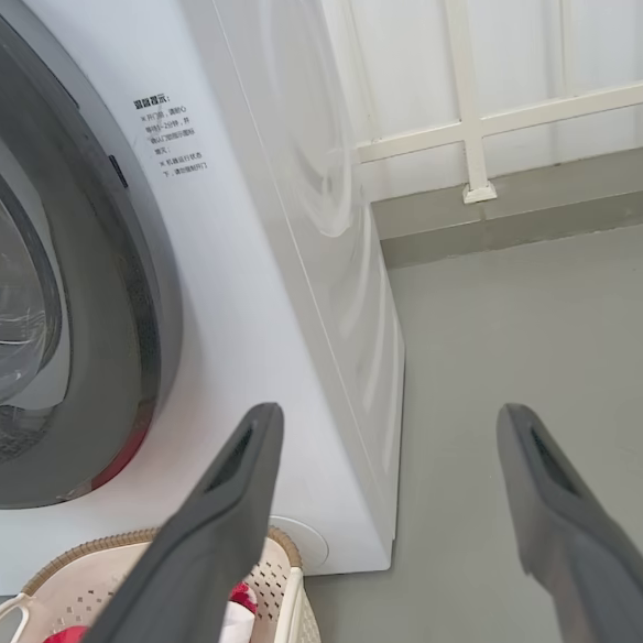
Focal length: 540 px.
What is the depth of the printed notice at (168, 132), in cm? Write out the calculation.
Real size ≈ 5.2 cm
Opposite edges: (156, 94), (183, 175)
Apparent size = sqrt((183 - 156)^2 + (175 - 94)^2) = 85 px
Distance from the camera = focal length * real size / apparent size = 540 * 5.2 / 85 = 33.0 cm
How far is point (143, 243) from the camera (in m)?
0.351
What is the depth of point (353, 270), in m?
0.636
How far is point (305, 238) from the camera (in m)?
0.471
